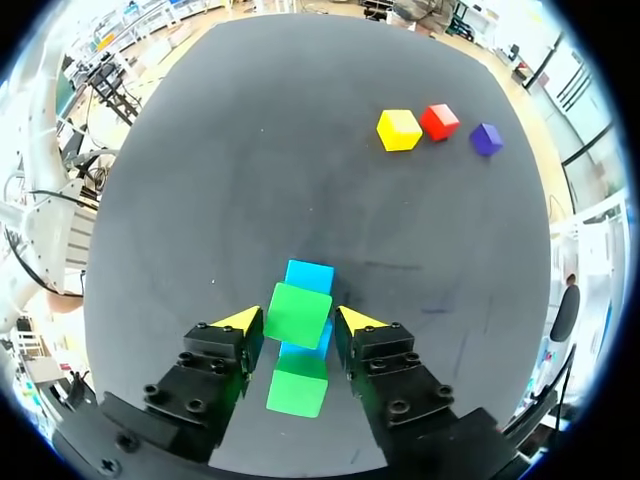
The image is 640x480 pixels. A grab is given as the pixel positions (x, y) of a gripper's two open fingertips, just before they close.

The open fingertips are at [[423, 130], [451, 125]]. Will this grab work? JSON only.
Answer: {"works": true}

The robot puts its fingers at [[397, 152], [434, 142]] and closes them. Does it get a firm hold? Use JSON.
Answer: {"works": false, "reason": "misses"}

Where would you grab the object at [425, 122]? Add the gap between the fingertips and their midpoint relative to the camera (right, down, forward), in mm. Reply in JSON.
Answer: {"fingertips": [[412, 103], [457, 152]], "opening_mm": 76, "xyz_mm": [143, -119, 181]}

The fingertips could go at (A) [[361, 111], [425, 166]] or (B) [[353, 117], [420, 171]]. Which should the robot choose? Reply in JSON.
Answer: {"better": "A", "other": "slips"}

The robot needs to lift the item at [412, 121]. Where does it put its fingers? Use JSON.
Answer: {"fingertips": [[380, 113], [412, 157]]}

